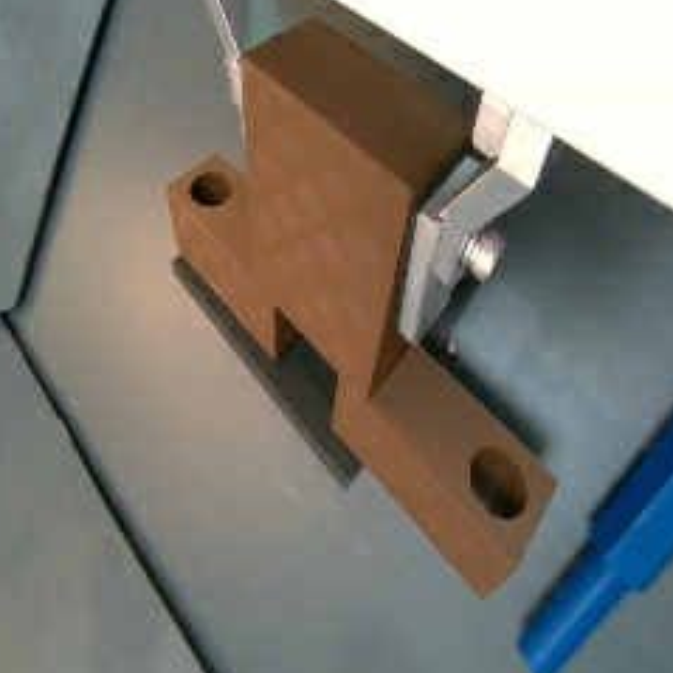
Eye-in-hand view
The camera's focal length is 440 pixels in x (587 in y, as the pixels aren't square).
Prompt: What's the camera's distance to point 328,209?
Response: roughly 12.2 centimetres

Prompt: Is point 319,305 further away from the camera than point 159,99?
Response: no

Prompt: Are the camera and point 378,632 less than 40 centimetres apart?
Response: yes

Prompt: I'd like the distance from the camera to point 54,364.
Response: roughly 31.9 centimetres

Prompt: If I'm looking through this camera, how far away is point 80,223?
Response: roughly 30.0 centimetres

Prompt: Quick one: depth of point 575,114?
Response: roughly 7.0 centimetres

